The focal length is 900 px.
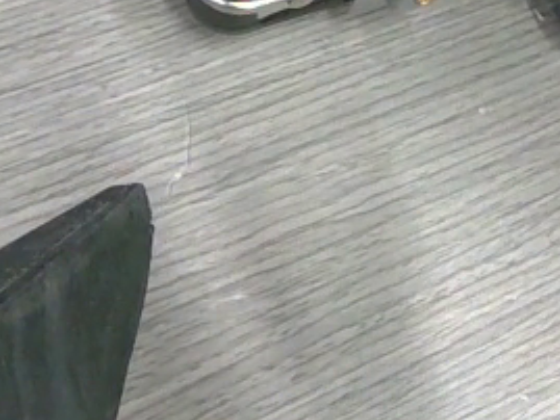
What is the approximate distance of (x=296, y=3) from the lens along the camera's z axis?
20.2 cm

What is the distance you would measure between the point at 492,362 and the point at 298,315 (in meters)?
0.05

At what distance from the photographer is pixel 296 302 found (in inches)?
8.90

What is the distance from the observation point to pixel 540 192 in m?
0.24

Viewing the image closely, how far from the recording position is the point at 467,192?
234mm

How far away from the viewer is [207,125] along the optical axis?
22.6cm

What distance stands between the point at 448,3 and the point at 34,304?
0.16m

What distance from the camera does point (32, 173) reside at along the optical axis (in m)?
0.22

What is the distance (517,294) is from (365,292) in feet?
0.13

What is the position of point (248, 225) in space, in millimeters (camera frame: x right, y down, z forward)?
(-7, 3, 226)

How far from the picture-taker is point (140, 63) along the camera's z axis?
22.5cm

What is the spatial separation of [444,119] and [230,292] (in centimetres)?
7.1

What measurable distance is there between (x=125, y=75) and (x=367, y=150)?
0.06 meters

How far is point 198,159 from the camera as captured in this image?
22.5 cm

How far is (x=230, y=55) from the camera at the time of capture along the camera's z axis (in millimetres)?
228

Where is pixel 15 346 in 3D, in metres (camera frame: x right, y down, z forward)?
(-0.028, 0.014, 0.103)

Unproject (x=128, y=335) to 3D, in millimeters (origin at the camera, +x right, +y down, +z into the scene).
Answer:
(-23, 19, 145)

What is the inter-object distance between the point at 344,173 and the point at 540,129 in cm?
5.6
